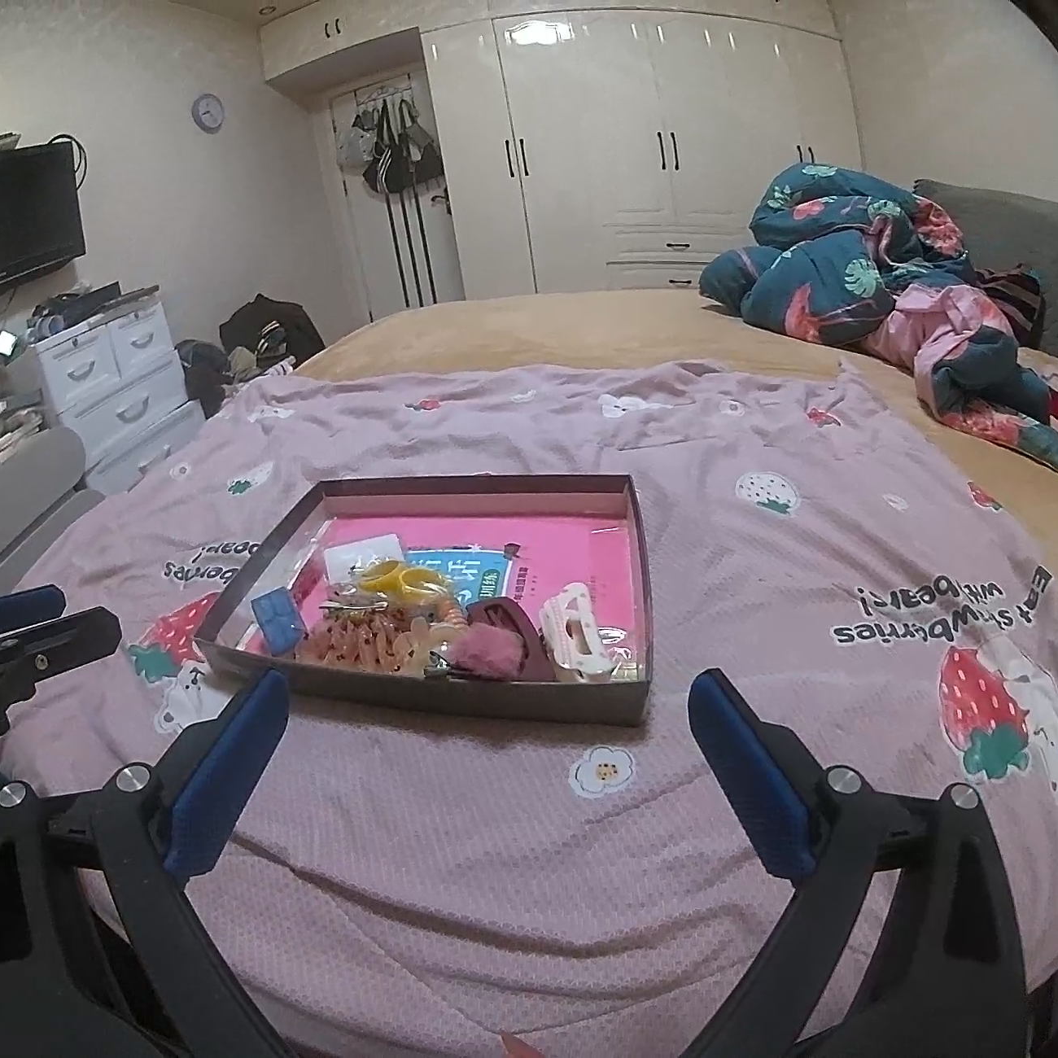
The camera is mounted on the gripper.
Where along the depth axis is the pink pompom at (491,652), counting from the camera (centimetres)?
25.6 cm

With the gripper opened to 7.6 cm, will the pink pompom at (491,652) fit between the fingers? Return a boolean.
true

